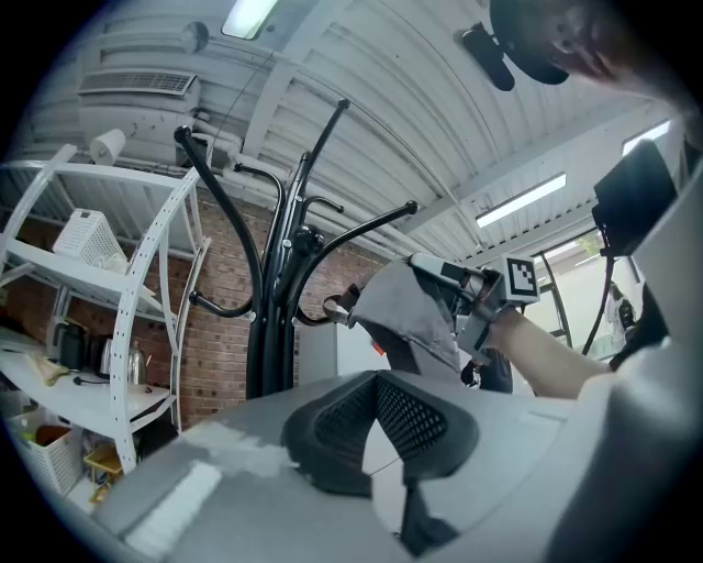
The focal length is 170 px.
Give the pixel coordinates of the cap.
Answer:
[412, 307]

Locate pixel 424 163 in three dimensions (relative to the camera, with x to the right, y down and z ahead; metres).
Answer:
(0.633, -1.098, 1.246)

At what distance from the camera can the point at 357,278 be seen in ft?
5.702

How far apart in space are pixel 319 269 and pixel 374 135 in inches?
49.98

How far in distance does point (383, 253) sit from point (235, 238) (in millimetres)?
1647

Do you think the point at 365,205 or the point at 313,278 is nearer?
the point at 313,278

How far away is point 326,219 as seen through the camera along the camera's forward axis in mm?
1480

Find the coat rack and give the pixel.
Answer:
(281,275)

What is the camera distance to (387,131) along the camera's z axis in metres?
1.043

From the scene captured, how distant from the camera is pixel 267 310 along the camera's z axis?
0.559ft

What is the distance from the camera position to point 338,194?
5.477 ft

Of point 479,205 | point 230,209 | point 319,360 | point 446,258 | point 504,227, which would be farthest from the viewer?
point 446,258

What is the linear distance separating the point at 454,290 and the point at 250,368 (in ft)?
0.870

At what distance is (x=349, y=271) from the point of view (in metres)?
1.714

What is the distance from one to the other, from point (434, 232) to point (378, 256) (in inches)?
38.68

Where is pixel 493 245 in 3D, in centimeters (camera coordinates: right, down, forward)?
(258.7, -71.4, 252.0)

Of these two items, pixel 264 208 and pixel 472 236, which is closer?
pixel 264 208

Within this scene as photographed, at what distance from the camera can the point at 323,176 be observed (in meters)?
1.459

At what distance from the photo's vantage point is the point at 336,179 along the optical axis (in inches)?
59.12
